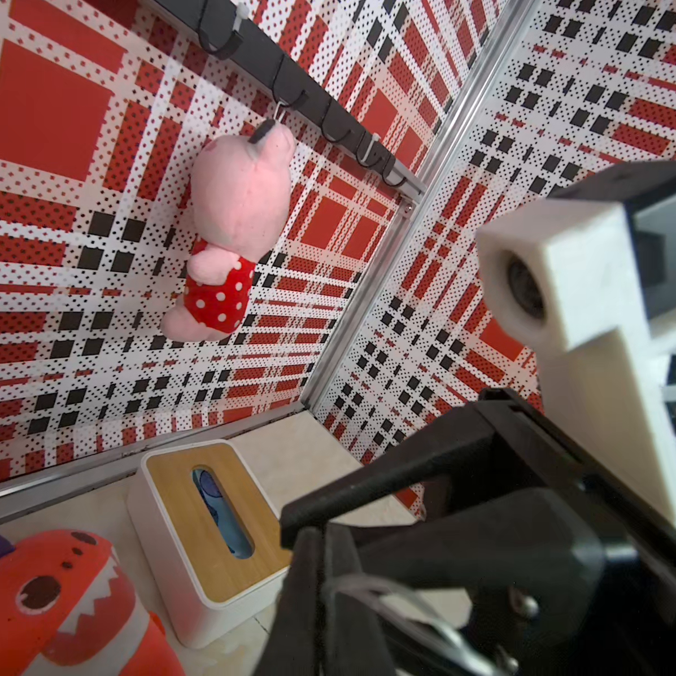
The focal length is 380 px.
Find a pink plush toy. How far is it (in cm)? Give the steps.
Pixel: (241, 185)
Edge pixels: (211, 339), (251, 137)
Span in the image = sqrt((251 - 211)^2 + (339 - 137)^2) = 206 px
True span: about 17.2 cm
Depth = focal length * true span / span in the image = 380 * 17.2 / 206 = 31.7 cm
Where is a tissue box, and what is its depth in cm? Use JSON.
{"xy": [219, 587], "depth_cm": 34.9}
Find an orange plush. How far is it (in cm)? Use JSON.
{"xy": [49, 613], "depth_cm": 24.7}
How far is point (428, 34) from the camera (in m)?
0.502
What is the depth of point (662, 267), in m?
0.080
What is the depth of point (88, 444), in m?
0.485
